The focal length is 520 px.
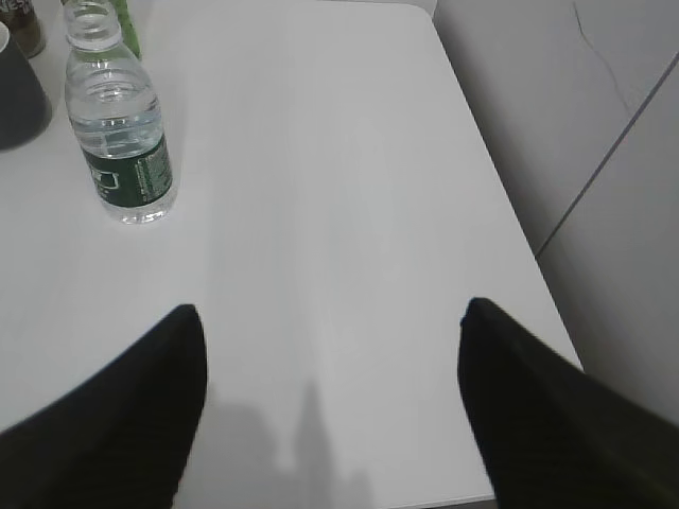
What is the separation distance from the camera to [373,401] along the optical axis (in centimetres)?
35.2

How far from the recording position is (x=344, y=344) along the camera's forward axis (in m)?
0.375

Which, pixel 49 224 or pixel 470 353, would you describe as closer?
pixel 470 353

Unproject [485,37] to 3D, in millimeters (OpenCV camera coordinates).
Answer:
(171, -235, 623)

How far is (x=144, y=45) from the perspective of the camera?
1.826 feet

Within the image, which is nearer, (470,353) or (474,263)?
(470,353)

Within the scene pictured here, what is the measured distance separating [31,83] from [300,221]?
0.252 m

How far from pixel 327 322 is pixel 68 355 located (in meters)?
0.174

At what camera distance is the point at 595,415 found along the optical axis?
0.244 ft

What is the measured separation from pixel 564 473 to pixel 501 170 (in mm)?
554

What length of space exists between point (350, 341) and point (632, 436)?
0.314 meters

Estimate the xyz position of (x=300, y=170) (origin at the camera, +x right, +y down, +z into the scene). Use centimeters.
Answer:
(-3.8, -5.9, 47.5)

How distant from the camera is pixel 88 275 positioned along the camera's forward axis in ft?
1.264

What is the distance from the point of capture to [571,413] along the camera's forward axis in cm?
7.5

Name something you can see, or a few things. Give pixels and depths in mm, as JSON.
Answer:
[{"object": "cestbon", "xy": [116, 138], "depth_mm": 346}]

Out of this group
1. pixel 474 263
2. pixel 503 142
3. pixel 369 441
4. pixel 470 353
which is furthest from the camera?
pixel 503 142

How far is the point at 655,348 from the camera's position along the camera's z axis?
388mm

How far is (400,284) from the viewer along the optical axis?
411 millimetres
